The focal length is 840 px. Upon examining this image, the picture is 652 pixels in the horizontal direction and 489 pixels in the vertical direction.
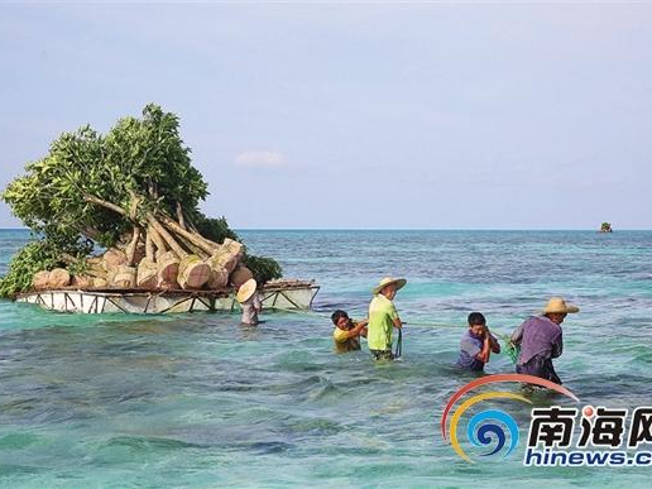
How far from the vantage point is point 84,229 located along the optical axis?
32472 mm

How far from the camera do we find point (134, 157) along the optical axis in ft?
103

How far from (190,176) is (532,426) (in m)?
22.8

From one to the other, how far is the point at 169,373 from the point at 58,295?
12718 millimetres

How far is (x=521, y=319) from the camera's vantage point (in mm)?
30819

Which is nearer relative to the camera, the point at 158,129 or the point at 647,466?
the point at 647,466

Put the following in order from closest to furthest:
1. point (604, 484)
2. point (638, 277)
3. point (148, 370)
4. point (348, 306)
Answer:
point (604, 484)
point (148, 370)
point (348, 306)
point (638, 277)

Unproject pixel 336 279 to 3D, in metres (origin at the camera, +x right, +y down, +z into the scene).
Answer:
(0.69, 2.28, 54.03)

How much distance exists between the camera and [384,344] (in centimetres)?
1739

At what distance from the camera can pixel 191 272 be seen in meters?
28.0

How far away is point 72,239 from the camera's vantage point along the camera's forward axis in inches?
1320

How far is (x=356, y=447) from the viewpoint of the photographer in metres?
12.1

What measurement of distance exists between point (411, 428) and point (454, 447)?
122cm

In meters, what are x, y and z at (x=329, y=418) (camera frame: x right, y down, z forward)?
(0.05, 2.87, 13.83)

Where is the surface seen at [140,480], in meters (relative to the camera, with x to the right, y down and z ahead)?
(-2.37, 3.02, 10.73)

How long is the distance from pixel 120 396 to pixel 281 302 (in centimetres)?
1501

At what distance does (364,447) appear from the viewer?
39.7 feet

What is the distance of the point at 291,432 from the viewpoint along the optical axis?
42.5 feet

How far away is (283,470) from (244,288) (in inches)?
576

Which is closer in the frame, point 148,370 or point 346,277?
point 148,370

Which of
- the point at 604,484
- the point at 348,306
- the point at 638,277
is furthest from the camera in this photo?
the point at 638,277

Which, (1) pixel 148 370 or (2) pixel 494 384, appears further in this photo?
(1) pixel 148 370

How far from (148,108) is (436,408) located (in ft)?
70.6
